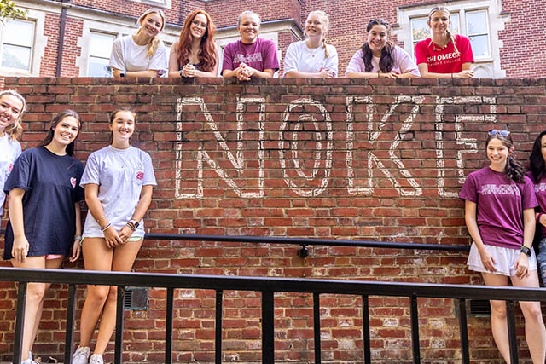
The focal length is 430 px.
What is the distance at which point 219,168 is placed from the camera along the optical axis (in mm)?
3900

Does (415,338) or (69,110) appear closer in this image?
(415,338)

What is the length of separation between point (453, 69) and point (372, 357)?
9.50ft

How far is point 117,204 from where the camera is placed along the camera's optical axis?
11.1 feet

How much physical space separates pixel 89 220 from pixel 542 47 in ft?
46.8

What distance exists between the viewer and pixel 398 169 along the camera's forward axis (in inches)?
150

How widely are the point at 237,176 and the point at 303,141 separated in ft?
2.23

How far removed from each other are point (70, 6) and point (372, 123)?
1278 cm

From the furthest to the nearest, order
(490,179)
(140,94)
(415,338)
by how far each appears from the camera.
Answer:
(140,94)
(490,179)
(415,338)

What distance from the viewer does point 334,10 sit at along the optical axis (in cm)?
1458

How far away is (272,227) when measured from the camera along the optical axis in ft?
12.5

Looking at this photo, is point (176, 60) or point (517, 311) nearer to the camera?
point (517, 311)

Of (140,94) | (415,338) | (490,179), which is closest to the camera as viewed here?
(415,338)

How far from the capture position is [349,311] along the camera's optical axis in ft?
12.0

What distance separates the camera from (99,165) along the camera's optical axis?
3.43 m

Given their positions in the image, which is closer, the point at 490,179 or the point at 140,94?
the point at 490,179

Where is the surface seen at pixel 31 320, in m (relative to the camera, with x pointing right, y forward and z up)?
(-1.78, 3.30, -1.02)

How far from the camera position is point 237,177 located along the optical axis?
387 centimetres

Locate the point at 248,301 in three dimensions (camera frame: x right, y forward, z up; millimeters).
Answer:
(-204, 3731, -1033)

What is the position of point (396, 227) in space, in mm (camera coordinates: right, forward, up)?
(1104, 3747, -403)

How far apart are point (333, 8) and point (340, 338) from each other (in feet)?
43.6

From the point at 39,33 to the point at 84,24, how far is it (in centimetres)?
127

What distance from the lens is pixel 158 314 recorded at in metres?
3.76
